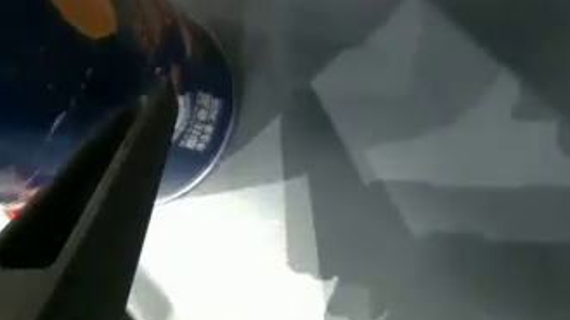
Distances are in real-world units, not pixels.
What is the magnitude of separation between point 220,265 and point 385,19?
101 mm

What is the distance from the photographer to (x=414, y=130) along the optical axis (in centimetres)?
18.5

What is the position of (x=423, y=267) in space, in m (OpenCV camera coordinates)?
(0.044, 0.034, 0.177)

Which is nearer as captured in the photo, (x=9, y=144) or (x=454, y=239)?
(x=9, y=144)

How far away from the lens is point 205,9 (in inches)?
8.33

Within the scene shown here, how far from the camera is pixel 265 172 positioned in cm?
19.5

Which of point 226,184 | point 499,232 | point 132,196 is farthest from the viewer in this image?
point 226,184

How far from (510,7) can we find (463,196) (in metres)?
0.07

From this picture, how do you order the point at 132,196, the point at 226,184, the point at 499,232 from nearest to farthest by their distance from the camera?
1. the point at 132,196
2. the point at 499,232
3. the point at 226,184

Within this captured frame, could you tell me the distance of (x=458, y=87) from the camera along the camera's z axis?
18.4 cm

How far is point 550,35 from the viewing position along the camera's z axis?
179 mm

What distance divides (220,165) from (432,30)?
0.09 meters

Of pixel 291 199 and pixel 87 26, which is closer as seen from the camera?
pixel 87 26

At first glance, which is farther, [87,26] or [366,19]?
[366,19]

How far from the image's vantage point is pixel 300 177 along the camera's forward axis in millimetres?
192

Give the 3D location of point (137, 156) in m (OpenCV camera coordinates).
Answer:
(-0.026, -0.001, 0.107)

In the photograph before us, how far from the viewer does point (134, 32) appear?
130 millimetres

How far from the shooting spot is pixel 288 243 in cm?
19.0

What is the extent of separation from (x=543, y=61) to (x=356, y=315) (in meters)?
0.10

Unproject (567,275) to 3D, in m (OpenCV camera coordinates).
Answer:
(0.086, 0.036, 0.166)

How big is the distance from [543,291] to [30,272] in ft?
0.47

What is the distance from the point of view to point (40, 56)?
0.10 meters
